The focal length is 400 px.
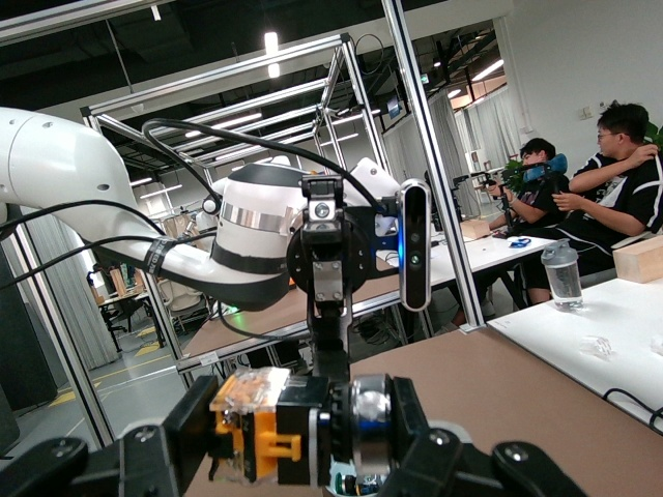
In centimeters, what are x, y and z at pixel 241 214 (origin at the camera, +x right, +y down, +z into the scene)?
(-9.3, -3.6, 40.6)

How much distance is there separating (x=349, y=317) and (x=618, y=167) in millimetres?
2397

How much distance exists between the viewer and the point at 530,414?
77.9cm

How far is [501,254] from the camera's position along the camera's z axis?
6.432 ft

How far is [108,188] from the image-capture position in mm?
442

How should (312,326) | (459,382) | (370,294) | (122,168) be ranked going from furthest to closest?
(370,294), (459,382), (122,168), (312,326)

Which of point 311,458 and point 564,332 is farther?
point 564,332

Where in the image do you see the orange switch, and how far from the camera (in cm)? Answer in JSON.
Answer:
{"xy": [261, 425], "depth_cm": 12.9}

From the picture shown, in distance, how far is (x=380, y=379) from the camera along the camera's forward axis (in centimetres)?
14.2

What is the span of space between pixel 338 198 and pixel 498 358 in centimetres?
87.5

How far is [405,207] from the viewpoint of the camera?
0.322 meters

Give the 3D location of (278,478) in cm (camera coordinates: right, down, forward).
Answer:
(-1.8, 7.5, 13.1)

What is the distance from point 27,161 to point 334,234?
357mm

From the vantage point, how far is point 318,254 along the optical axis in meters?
0.306

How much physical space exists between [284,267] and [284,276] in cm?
1.6

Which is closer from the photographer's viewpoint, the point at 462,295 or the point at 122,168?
the point at 122,168

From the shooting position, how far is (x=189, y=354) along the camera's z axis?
1.685 metres

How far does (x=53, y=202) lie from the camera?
42.9 centimetres
